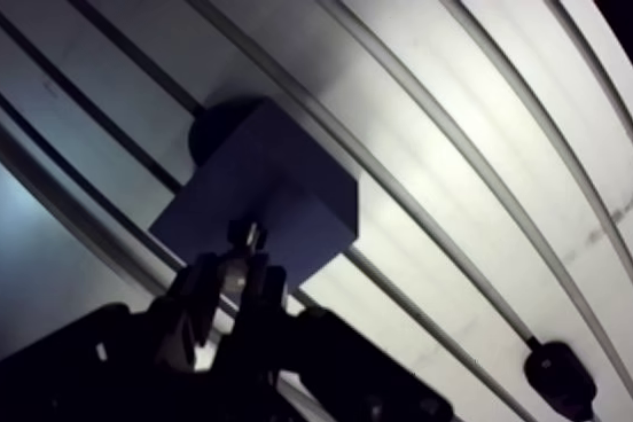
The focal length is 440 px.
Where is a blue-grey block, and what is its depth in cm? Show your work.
Pixel: (271, 180)
Opposite edges: (207, 163), (324, 264)
Span in the image = sqrt((324 - 207)**2 + (264 - 163)**2) = 155 px
True span ~ 7.2 cm
Distance from the camera = focal length * true span / span in the image = 440 * 7.2 / 155 = 20.4 cm
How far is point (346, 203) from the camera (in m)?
0.220
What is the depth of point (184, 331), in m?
0.129
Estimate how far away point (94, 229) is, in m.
0.297
